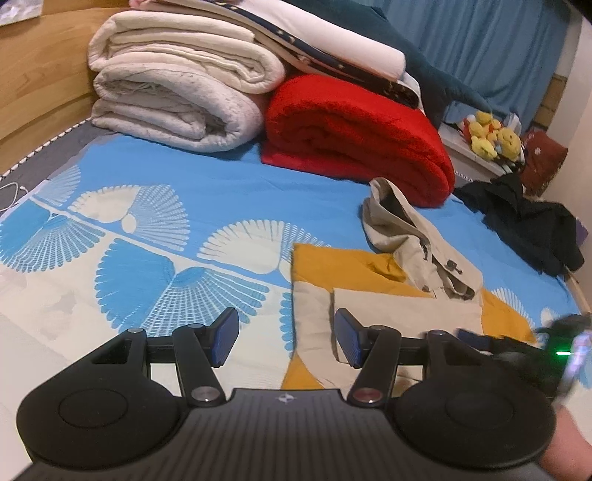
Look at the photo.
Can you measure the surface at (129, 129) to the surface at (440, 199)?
Around 95.8 centimeters

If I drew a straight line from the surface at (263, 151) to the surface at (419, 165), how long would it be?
Around 42.8 centimeters

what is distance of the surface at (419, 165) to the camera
Around 65.8 centimeters

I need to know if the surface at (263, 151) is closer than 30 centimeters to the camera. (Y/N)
N

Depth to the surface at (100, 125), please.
Around 66.0 centimeters

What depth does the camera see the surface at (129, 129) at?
Around 66.1 centimeters

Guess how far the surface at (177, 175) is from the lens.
Around 58.6 centimeters

